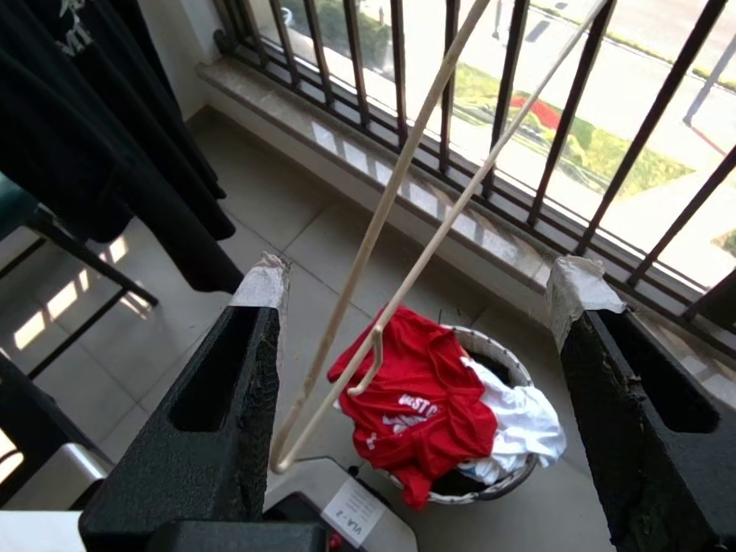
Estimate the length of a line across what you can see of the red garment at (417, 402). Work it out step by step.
Real size ~ 27.6 cm
Opposite edges: (357, 450), (464, 366)
Size in the image = sqrt((464 - 357)**2 + (450 - 366)**2) = 136 px
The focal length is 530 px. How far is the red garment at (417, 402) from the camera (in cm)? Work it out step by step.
Distance = focal length * real size / size in the image = 530 * 27.6 / 136 = 107.6 cm
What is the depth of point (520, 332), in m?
1.471
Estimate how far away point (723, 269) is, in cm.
103.4
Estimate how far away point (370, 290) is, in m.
1.577
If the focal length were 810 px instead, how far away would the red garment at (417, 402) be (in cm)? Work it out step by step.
Distance = focal length * real size / size in the image = 810 * 27.6 / 136 = 164.4 cm
